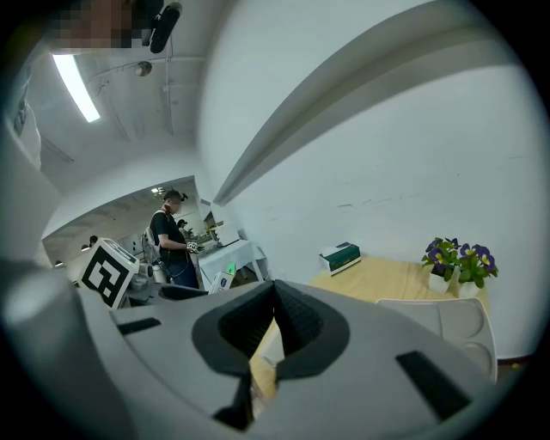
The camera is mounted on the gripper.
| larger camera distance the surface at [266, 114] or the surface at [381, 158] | The surface at [266, 114] |
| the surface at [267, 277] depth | 157.6 cm |
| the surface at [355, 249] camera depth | 47.8 cm |
